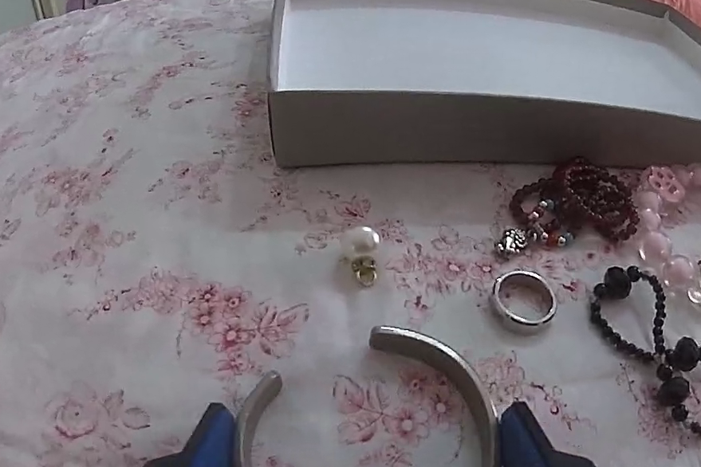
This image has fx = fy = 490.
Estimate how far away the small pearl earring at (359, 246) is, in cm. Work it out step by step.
Actual span ≈ 1.7 cm
Edge pixels: (356, 280), (361, 227)
Span in pixels = sqrt((361 - 356)^2 + (280 - 227)^2) = 53 px
Distance from the camera = focal length * actual span / span in pixels = 490 * 1.7 / 53 = 15.7 cm
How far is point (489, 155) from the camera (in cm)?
18.9
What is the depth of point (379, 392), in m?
0.132
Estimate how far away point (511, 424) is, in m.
0.107
